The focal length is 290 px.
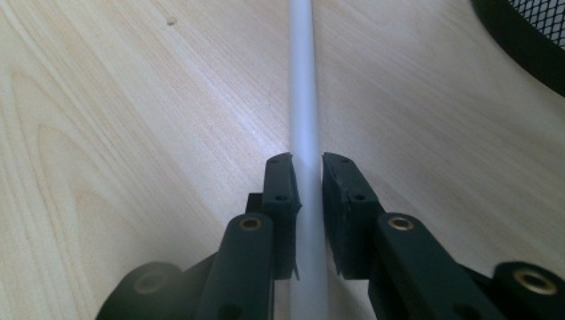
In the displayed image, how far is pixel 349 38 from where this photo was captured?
0.15 m

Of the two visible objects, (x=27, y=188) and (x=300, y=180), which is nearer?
(x=300, y=180)

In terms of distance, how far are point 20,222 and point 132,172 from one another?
1.83 inches

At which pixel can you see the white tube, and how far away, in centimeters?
(304,120), 11.4 centimeters

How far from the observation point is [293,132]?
11.3cm

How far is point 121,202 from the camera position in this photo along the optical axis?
0.387ft

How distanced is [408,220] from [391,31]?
0.12m

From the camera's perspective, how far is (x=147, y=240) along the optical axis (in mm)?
111

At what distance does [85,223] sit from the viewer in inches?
4.52

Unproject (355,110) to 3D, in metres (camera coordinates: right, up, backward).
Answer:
(0.033, 0.023, -0.132)

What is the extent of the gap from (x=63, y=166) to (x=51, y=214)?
0.02 meters

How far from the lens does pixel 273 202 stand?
0.244ft

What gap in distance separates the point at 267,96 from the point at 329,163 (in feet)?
0.19

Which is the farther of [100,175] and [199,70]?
[199,70]

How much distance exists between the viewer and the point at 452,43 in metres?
0.15

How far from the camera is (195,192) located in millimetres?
119

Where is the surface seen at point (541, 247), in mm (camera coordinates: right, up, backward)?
(95, -32, -106)

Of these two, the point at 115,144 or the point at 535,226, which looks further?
the point at 115,144
